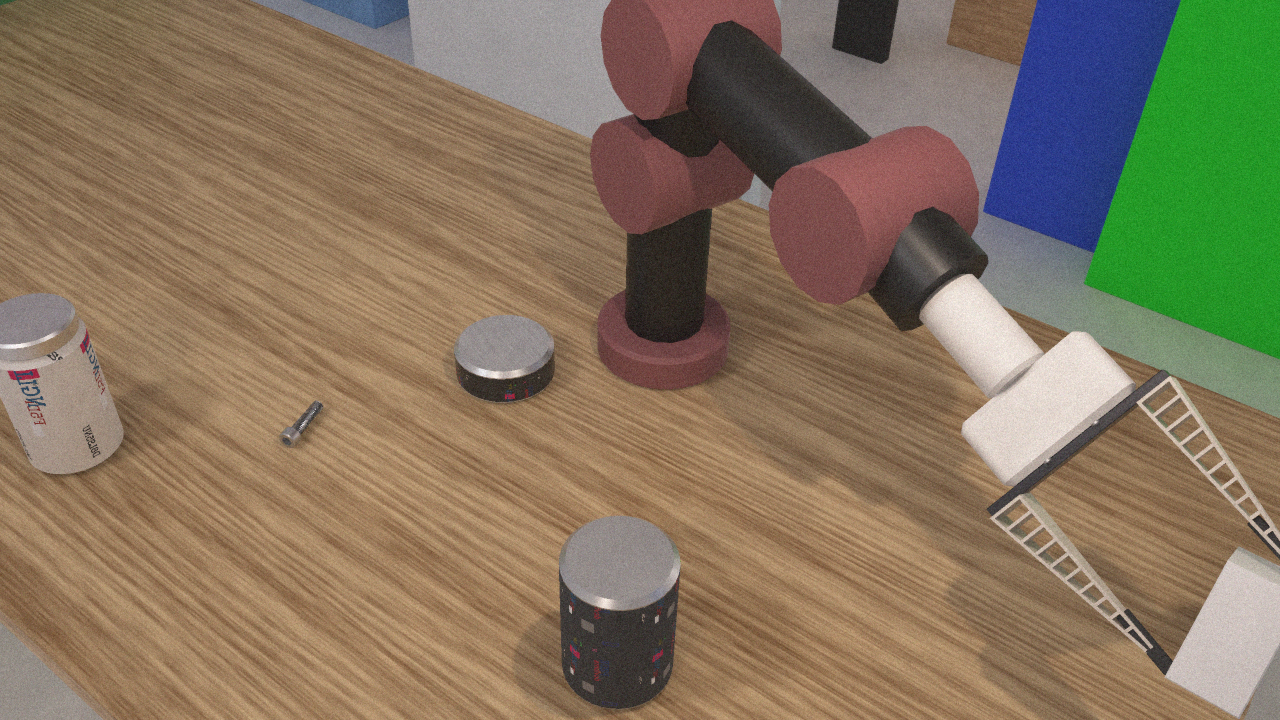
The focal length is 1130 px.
Query: From where this photo was taken, how far away is the bolt at x=300, y=425? (in cm)
Result: The camera is 90.8 cm from the bolt at x=300, y=425.
Query: Taking the can at x=618, y=610 as the closer one, how much farther is the point at x=683, y=374? (in cm)
Result: Depth difference is 29.9 cm.
Query: From the camera, how far is the box at x=1232, y=635? (in cm)
Result: About 56.1 cm from the camera.
Query: Find the distance between the point at x=960, y=289 and the camera. (in cm)
Result: The depth is 66.7 cm.
Query: Estimate the camera's range to the point at x=597, y=545. (in cm)
Result: Somewhere near 69.0 cm.
Query: Which is farther out, the point at x=526, y=292 or the point at x=743, y=588?
Result: I'd go with the point at x=526, y=292.
